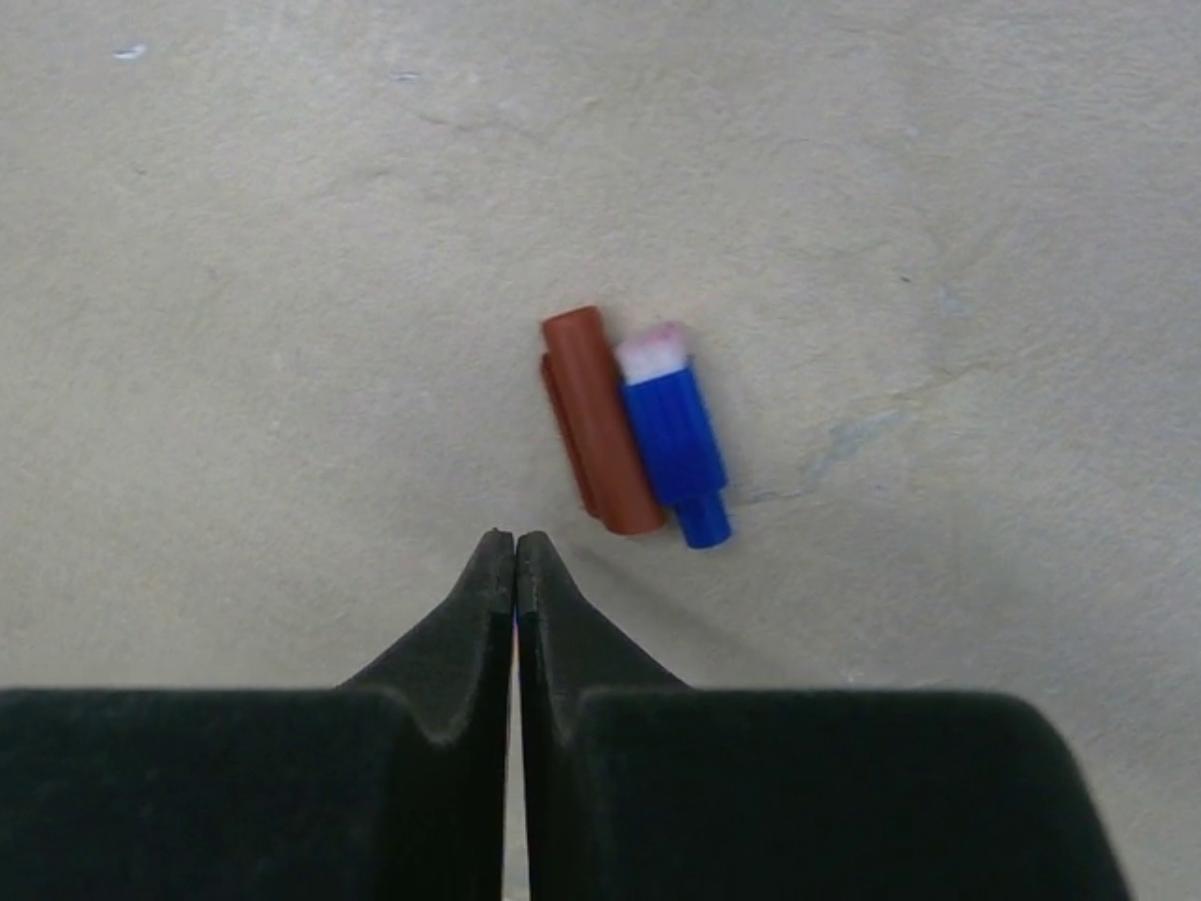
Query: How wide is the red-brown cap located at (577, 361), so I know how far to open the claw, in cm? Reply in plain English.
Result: The red-brown cap located at (577, 361) measures 1.3 cm across.
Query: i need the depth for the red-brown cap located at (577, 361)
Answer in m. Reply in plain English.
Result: The camera sees the red-brown cap located at (577, 361) at a depth of 0.145 m.
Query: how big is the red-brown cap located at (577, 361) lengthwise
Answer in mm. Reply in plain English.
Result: Judging from the image, the red-brown cap located at (577, 361) is about 42 mm long.
